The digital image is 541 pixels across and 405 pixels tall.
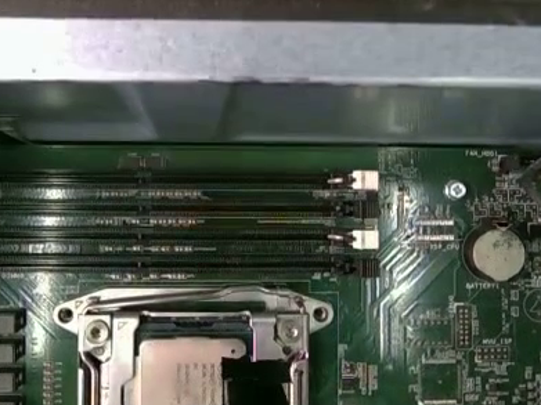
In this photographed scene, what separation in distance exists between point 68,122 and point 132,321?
0.07 meters

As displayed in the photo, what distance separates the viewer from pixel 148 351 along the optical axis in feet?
0.64

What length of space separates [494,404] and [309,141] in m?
0.12

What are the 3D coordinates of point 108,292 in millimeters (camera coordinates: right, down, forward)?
(-60, 33, 198)

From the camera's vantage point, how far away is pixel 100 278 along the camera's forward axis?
0.20m

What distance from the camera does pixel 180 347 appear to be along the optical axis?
0.20 metres

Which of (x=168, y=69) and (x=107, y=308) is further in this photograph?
(x=107, y=308)

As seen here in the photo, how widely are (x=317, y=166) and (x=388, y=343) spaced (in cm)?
7.2

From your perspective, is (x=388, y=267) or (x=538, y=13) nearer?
(x=538, y=13)

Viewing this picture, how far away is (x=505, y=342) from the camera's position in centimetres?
21.9

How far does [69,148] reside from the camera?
0.645 ft

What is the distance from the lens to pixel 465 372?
0.713 ft

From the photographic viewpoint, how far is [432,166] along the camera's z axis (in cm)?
21.5

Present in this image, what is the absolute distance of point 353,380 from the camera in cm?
21.1

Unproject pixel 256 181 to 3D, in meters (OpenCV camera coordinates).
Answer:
(-0.005, -0.008, 0.203)

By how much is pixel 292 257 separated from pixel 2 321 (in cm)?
10.7

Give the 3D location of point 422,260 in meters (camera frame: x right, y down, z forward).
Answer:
(0.057, 0.022, 0.215)

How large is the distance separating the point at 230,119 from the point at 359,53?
0.10m

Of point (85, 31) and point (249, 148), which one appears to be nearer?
point (85, 31)

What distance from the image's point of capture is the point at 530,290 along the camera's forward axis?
0.22 metres
